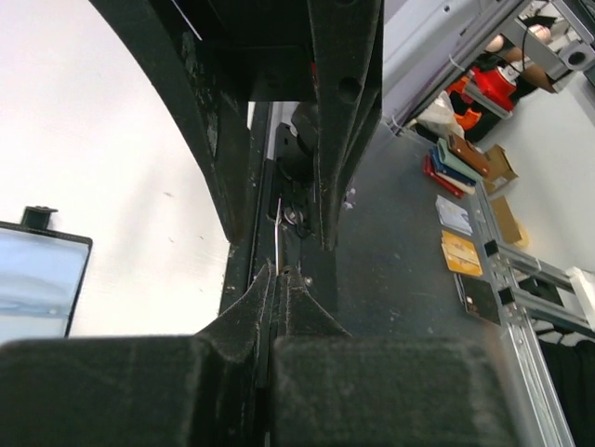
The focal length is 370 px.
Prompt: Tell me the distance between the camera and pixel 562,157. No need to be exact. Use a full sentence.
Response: The distance between the camera and pixel 562,157 comes out to 228 centimetres.

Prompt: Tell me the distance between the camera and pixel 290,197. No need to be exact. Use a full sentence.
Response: The distance between the camera and pixel 290,197 comes out to 54 centimetres.

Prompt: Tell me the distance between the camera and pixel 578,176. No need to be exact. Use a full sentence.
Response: The distance between the camera and pixel 578,176 comes out to 216 centimetres.

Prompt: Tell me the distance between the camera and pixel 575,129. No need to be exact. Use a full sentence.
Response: The distance between the camera and pixel 575,129 comes out to 225 centimetres.

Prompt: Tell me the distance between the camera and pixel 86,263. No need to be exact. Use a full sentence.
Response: The distance between the camera and pixel 86,263 comes out to 35 centimetres.

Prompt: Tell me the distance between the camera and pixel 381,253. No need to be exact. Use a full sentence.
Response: The distance between the camera and pixel 381,253 comes out to 59 centimetres.

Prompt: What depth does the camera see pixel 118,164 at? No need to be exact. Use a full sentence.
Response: Looking through the camera, pixel 118,164 is about 43 centimetres away.

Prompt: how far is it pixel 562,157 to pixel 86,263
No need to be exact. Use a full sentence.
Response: The vector from pixel 562,157 to pixel 86,263 has a length of 273 centimetres.

